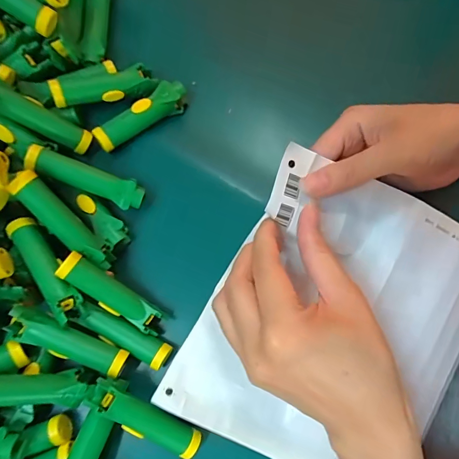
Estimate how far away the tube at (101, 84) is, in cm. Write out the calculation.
Endpoints: (48, 91), (153, 79)
Real size ≈ 8.3 cm
Size in the image = √((153 - 48)² + (91 - 79)²) = 106 px
Focal length ≈ 360 px
Distance from the camera = focal length · real size / size in the image = 360 · 8.3 / 106 = 28.2 cm
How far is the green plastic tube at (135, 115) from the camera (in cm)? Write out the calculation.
Endpoints: (100, 146), (184, 87)
Real size ≈ 8.3 cm
Size in the image = √((184 - 100)² + (146 - 87)²) = 103 px
Distance from the camera = focal length · real size / size in the image = 360 · 8.3 / 103 = 29.0 cm
